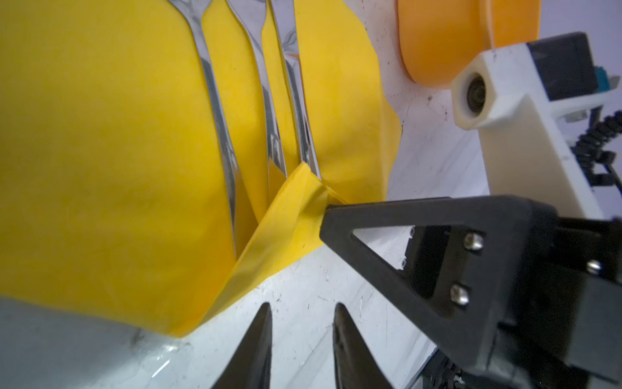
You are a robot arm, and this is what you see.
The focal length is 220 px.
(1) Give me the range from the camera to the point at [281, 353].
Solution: 14.0 centimetres
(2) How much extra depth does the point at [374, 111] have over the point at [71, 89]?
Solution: 9.0 centimetres
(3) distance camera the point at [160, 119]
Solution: 9.2 centimetres
